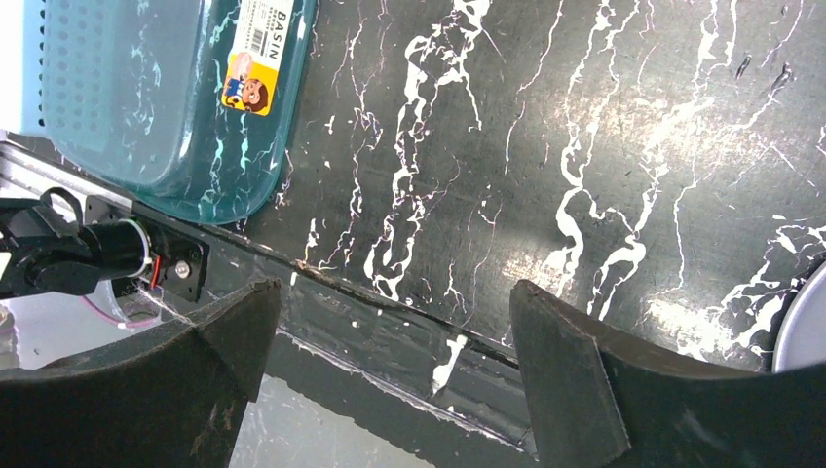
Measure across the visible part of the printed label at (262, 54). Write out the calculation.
True span ~ 4.3 cm
Edges: (232, 48), (281, 58)
Span in the image = sqrt((281 - 232)**2 + (58 - 48)**2) = 50 px
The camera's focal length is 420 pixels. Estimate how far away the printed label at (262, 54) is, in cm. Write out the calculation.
Distance from the camera = focal length * true span / span in the image = 420 * 4.3 / 50 = 36.1 cm
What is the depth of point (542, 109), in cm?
30.4
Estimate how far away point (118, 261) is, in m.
0.435
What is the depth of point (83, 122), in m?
0.394
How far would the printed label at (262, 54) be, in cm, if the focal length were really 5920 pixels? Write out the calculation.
Distance from the camera = focal length * true span / span in the image = 5920 * 4.3 / 50 = 509.1 cm
